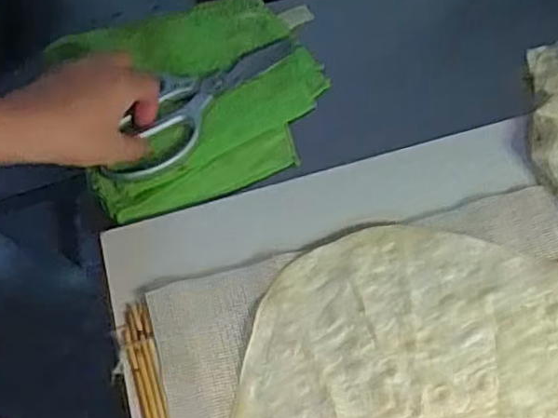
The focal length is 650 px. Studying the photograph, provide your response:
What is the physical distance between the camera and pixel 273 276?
19.76 inches

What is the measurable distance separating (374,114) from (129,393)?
0.512 meters

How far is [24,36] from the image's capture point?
82.4 centimetres

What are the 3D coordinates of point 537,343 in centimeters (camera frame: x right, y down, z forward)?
(18.9, 9.9, 45.9)

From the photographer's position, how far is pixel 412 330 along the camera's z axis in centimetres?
47.3

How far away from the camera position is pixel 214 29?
62.5cm

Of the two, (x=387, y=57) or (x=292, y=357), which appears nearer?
(x=292, y=357)

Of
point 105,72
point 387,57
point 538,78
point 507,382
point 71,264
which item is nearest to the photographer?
point 507,382

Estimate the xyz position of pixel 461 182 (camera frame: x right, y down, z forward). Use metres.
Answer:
(0.151, -0.022, 0.529)

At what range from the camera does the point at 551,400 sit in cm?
44.1

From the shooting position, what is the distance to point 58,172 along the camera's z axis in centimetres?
116.7

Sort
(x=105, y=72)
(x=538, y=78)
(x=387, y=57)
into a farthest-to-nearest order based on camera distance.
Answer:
(x=387, y=57) > (x=538, y=78) > (x=105, y=72)

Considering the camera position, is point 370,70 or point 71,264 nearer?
point 370,70

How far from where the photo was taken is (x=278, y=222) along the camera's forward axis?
0.529 m

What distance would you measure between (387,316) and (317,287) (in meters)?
0.058

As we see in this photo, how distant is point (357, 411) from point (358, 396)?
0.41 inches

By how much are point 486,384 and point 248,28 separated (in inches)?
15.38

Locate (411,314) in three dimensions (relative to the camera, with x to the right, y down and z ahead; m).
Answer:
(0.099, 0.079, 0.480)

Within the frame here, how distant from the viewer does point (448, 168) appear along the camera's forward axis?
0.536 metres

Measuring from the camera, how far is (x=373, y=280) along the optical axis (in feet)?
1.617

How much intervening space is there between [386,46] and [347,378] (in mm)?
457

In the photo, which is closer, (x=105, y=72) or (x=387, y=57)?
(x=105, y=72)

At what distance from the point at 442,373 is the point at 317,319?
3.89 inches
